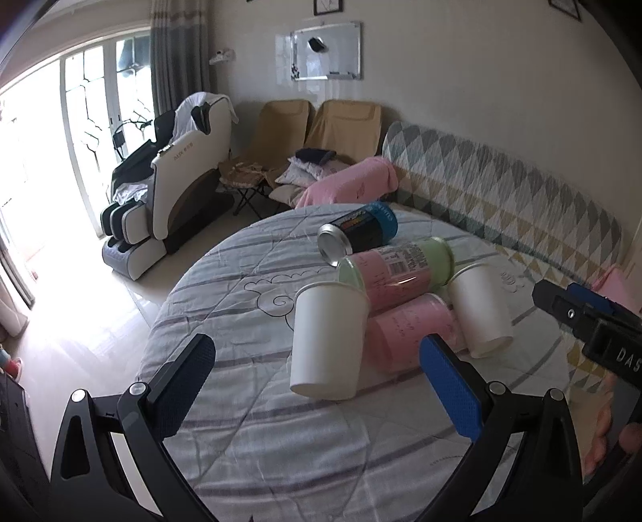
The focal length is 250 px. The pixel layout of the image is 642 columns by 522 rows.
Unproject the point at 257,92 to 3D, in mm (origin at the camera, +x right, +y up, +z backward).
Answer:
(-507, 1485, -1714)

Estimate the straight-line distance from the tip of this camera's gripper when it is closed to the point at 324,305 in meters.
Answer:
0.065

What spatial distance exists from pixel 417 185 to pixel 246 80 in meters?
1.753

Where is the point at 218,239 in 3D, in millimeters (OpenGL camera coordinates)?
(-690, 176, -1655)

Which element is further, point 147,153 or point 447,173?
point 147,153

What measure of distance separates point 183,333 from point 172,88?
244.6 centimetres

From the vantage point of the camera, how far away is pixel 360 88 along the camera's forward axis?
1.253m

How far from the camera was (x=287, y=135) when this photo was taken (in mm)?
1652

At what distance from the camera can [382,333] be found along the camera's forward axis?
0.189 meters

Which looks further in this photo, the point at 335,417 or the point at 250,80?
the point at 250,80

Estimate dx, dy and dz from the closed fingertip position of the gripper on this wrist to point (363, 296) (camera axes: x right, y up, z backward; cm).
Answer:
(4.1, 0.7, -7.7)

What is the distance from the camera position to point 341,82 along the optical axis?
1294 millimetres

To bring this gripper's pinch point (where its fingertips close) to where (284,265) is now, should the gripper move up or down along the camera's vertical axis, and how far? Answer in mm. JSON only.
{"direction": "up", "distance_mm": 33}

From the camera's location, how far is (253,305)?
271 mm

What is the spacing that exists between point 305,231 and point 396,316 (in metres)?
0.228

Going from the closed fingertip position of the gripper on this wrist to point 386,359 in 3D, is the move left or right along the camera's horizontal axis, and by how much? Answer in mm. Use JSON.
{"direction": "right", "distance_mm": 58}

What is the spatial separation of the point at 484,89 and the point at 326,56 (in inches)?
40.56

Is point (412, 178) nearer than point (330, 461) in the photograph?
No

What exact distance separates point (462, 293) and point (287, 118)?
1830mm

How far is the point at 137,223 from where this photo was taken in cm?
119.5

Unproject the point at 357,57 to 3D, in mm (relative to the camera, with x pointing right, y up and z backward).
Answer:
(258, 1282, -1119)

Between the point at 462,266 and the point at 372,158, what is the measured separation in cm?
103.0

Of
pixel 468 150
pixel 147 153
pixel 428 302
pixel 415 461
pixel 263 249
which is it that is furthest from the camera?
pixel 147 153

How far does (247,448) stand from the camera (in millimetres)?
150

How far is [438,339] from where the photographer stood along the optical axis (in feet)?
0.312

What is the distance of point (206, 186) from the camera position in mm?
1590

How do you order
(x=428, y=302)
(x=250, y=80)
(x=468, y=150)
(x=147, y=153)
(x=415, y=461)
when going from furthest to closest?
(x=250, y=80) > (x=147, y=153) > (x=468, y=150) > (x=428, y=302) > (x=415, y=461)
